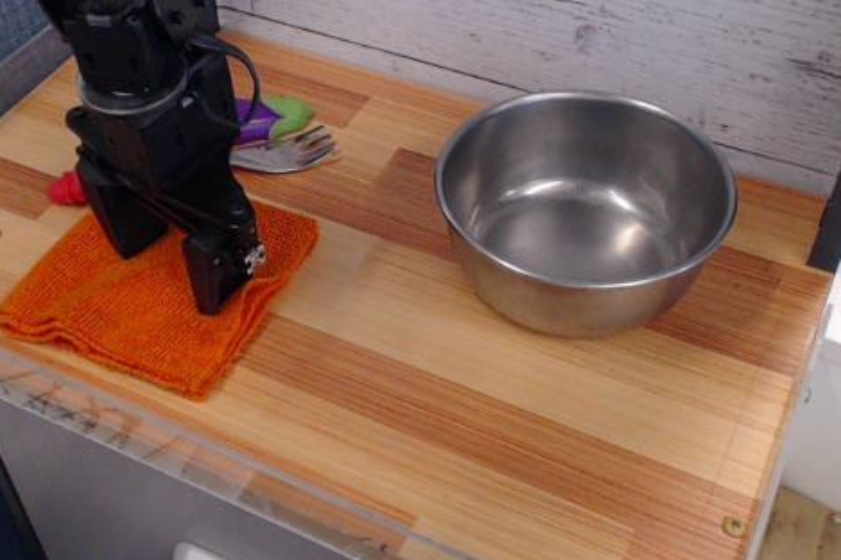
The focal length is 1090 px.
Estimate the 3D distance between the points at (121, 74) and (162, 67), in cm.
1.5
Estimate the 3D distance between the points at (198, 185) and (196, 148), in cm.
1.5
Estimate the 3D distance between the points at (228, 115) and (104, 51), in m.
0.068
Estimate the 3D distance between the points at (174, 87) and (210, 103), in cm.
2.9
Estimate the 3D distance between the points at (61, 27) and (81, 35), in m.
0.015
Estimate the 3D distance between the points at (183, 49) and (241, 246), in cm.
8.0
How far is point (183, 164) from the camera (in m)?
0.424
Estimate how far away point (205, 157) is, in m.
0.432
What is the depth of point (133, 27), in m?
0.366
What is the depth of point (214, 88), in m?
0.417
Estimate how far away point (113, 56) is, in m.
0.378
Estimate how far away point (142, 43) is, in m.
0.372
